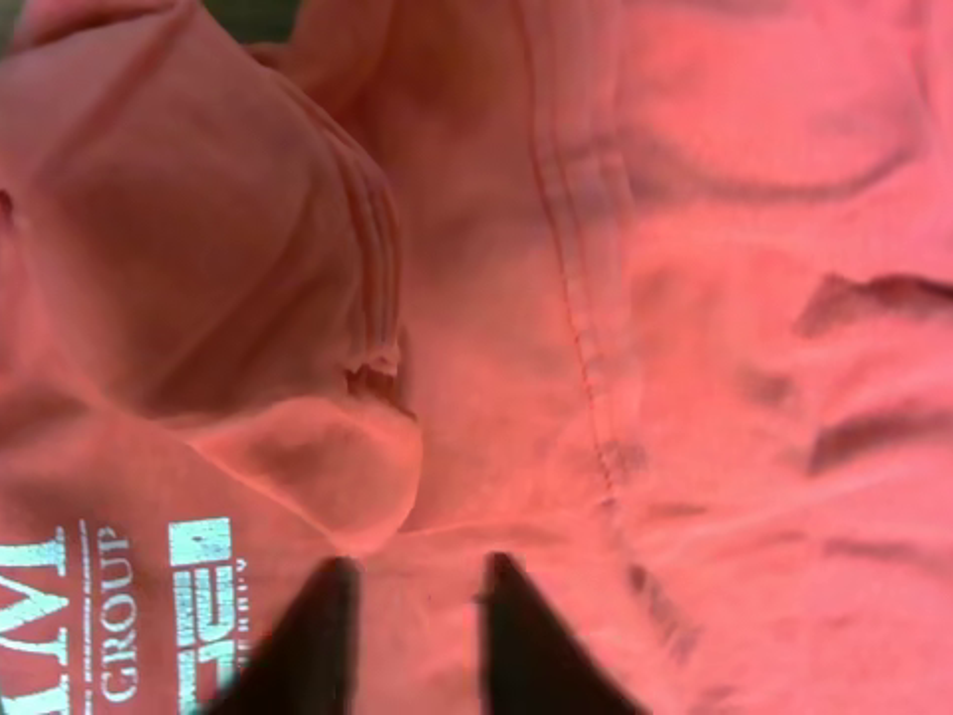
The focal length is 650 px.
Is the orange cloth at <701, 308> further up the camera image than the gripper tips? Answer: Yes.
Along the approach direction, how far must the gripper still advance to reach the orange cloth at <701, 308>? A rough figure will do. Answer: 0.09m.
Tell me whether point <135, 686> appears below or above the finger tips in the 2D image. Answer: Below.
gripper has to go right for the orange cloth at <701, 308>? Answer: Yes.
